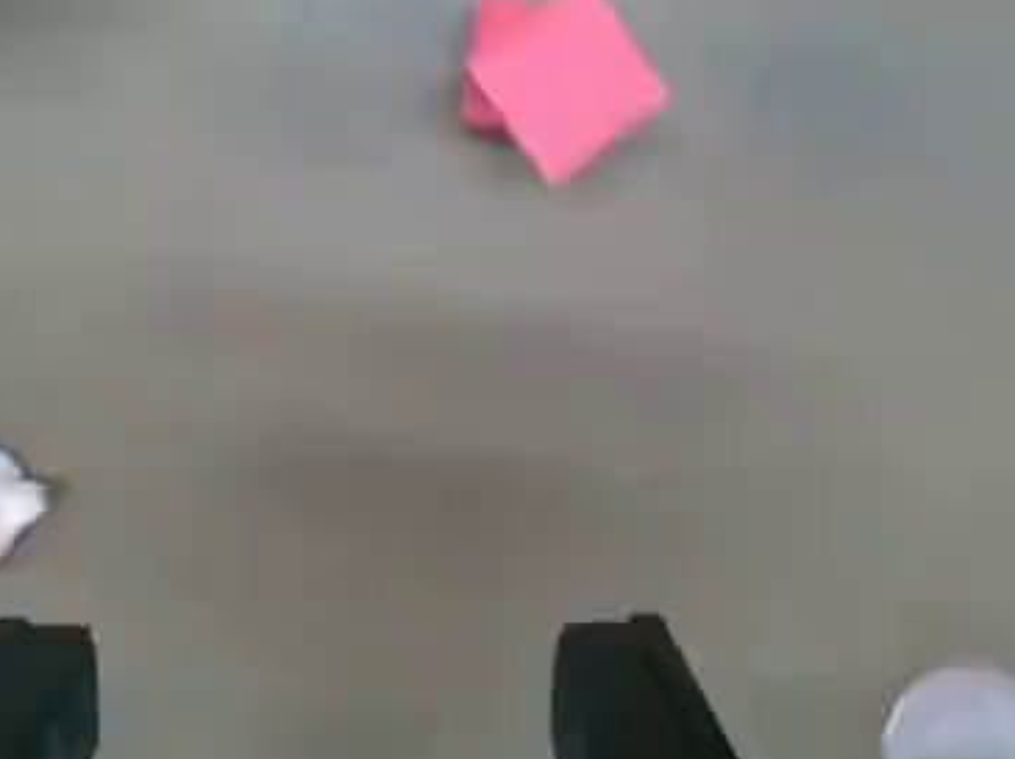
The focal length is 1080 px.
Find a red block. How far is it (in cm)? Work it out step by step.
Location: (568, 82)
Endpoints: (522, 18), (613, 141)
Apparent size = √((613 − 522)² + (141 − 18)²) = 153 px
Real size ≈ 6.2 cm
Distance from the camera = focal length × real size / apparent size = 1080 × 6.2 / 153 = 43.8 cm
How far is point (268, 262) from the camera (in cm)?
57.6
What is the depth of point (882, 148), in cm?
55.9
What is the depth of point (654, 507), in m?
0.60
